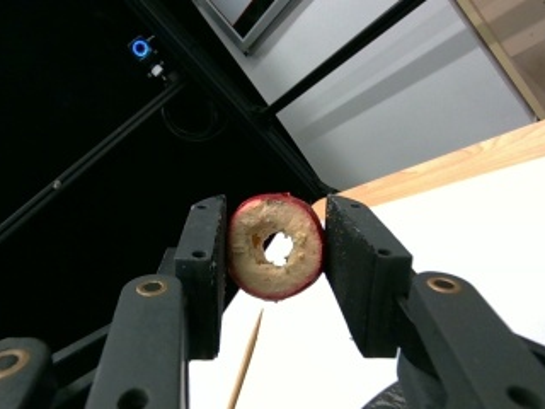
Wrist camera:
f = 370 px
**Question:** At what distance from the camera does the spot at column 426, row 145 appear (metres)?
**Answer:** The camera is 1.599 metres from the spot at column 426, row 145.

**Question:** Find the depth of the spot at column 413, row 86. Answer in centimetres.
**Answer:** I'd estimate 147.2 centimetres.

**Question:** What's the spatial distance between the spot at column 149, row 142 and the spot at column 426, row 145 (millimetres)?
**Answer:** Estimated: 1140 millimetres.

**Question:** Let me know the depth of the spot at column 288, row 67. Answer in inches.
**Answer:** Roughly 65.5 inches from the viewpoint.

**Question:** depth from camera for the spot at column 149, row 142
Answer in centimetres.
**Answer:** 140.4 centimetres.

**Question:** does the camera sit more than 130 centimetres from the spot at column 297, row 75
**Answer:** Yep.

